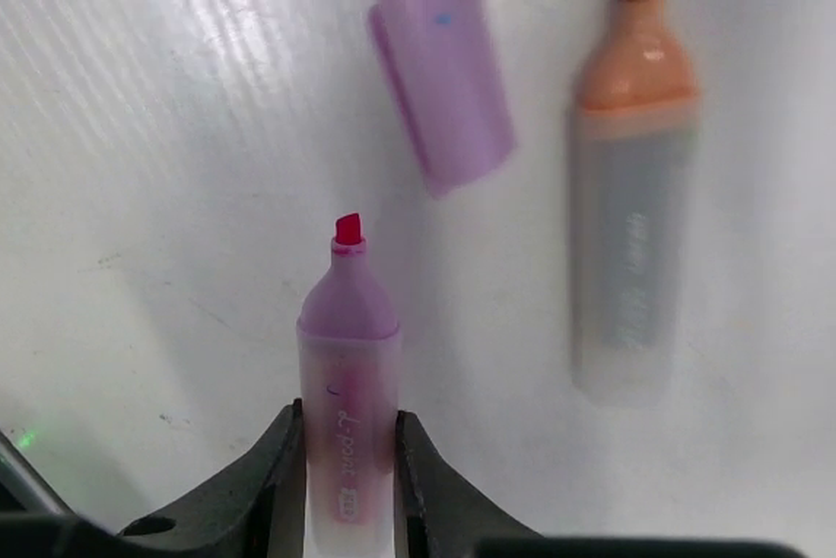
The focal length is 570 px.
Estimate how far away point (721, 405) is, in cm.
17.1
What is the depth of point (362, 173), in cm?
13.5
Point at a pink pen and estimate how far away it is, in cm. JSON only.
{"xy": [346, 349], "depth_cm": 12.5}
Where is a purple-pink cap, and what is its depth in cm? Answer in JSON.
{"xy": [444, 91], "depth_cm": 10.6}
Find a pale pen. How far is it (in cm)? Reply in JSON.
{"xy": [631, 249], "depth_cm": 13.4}
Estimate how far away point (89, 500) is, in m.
0.201
